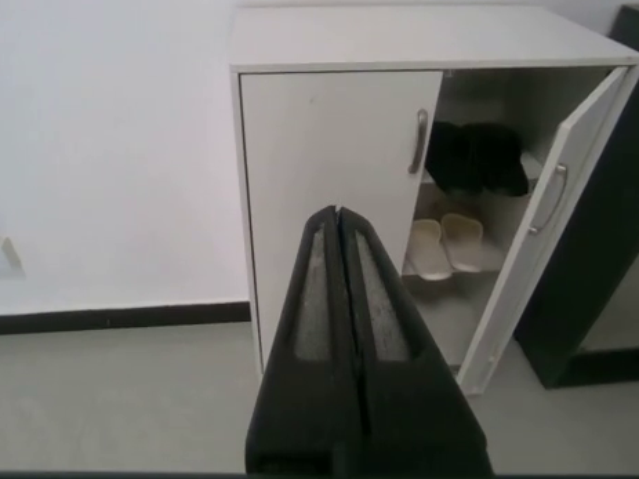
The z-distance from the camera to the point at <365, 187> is 60.2 cm.
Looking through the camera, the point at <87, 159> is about 80.3 cm away.
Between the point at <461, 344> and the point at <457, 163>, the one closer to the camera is the point at <457, 163>.
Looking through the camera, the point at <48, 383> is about 97.7 cm away.
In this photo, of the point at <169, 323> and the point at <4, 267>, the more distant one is the point at <169, 323>.
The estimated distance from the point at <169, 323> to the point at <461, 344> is 67.3 cm.
